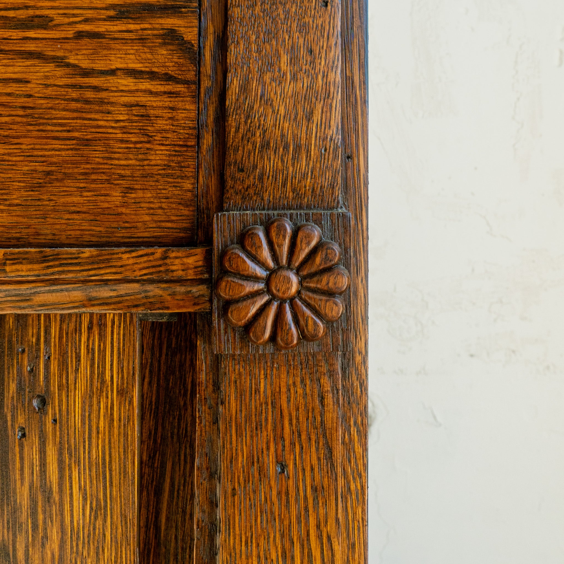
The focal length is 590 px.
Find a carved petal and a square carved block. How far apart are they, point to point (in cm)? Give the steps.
Carved petal: at (280, 239), depth ≈ 26.5 cm
Square carved block: at (282, 281), depth ≈ 26.6 cm
Gap in the image plane ≈ 1.9 cm
Depth gap = 26.6 - 26.5 = 0.1 cm
Total distance = √(gap in the image plane² + depth gap²) = √(1.9² + 0.1²) = 1.9 cm
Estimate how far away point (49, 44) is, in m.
0.275
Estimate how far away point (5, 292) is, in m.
0.269
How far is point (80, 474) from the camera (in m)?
0.293
